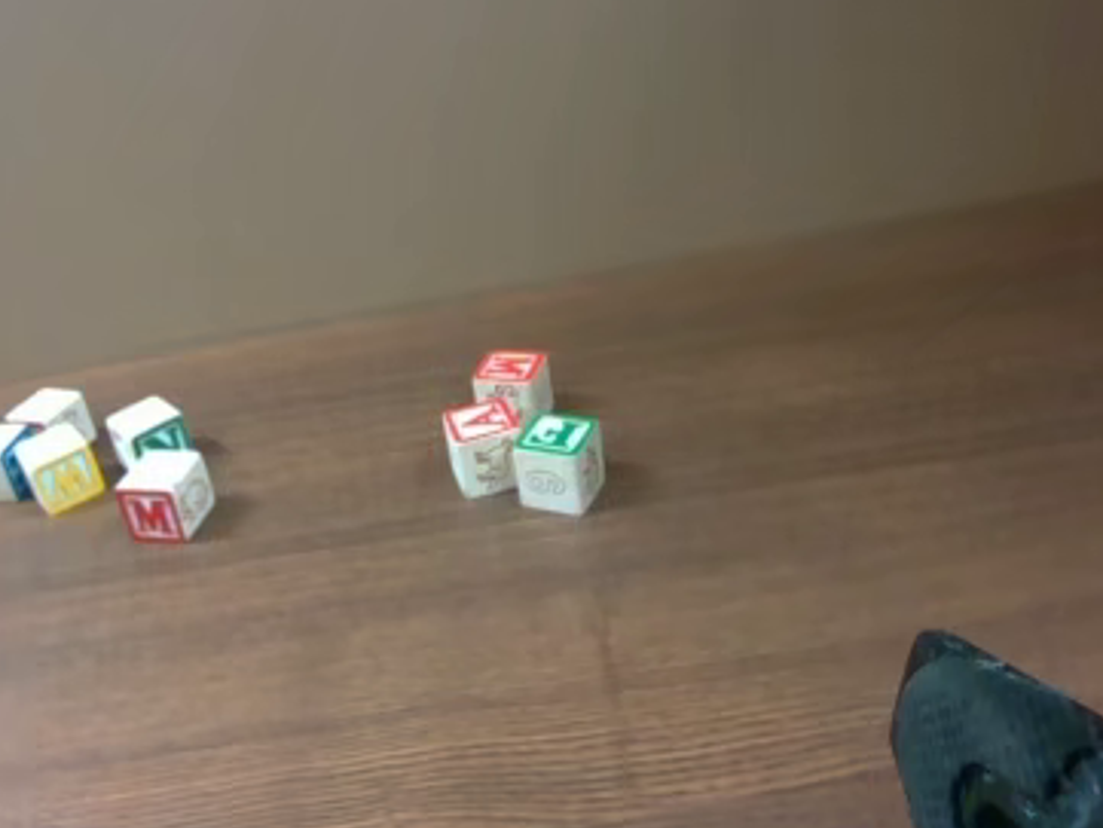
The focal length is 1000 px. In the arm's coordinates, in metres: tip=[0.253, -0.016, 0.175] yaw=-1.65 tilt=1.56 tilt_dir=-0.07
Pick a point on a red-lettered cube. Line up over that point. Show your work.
Red-lettered cube: at (511, 374)
Where the gripper would land: below the picture
Error right in the picture ≈ 0.015 m
Error up in the picture ≈ 0.352 m
Picture right, in the arm's axes = (cos(yaw), sin(yaw)) = (cos(-1.65), sin(-1.65)) = (-0.079, -0.997)
Picture up, in the arm's axes = (-sin(yaw), cos(yaw)) = (0.997, -0.079)
Move = error right × picture right + error up × picture up = 0.015 × (-0.079, -0.997) + 0.352 × (0.997, -0.079) = (0.350, -0.043) m
Goal = tip + move = (0.253, -0.016) + (0.350, -0.043) = (0.603, -0.059) m
Distance to move = √(0.350² + (-0.043)²) = 0.353 m
Lined up before the move (within 0.02 m)? 0.353 ≥ 0.02, so no
